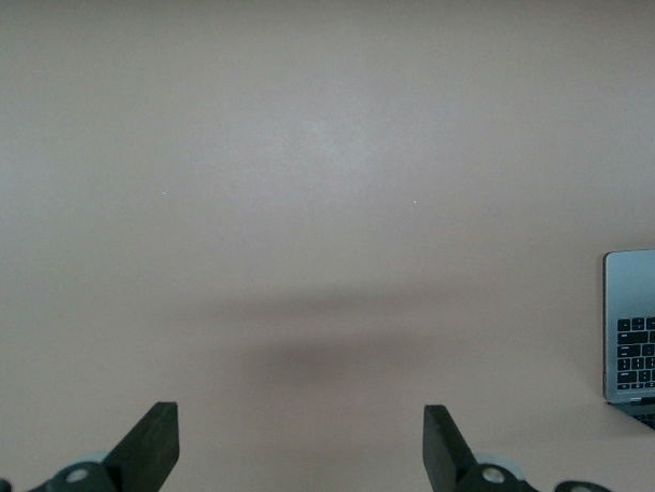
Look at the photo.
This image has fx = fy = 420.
Tell me the distance between the camera and the spot at (71, 52). Answer in cm. Reply in plain English. Somewhere near 53.4 cm.
What's the depth to the spot at (264, 481) (cm)? Reply in plain English. Close to 58.2 cm.
When you look at this picture and think about how far things are from the camera, which would you say is nearer, the spot at (467, 470) or the spot at (649, 222)? Reply in plain English. the spot at (467, 470)
Estimate the distance from the camera to the spot at (21, 56). Answer in cm. Reply in plain English. Estimated at 53.5 cm.
Checking: how far is the spot at (314, 161) from my camera right now (cm)? Reply in plain English. Looks like 54.5 cm.
Find the distance between the spot at (467, 470) and the spot at (212, 272). Answer in cm. Reply in plain English. Around 48.7 cm.
